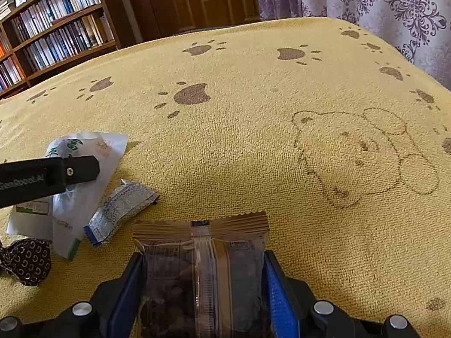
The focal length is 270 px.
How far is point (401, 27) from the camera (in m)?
0.357
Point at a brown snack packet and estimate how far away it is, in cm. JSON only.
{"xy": [205, 293], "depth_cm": 10.0}
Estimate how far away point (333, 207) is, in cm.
13.7
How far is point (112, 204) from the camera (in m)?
0.153
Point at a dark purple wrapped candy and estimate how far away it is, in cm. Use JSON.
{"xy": [19, 259], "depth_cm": 13.0}
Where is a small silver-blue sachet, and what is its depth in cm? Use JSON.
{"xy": [118, 211], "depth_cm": 15.1}
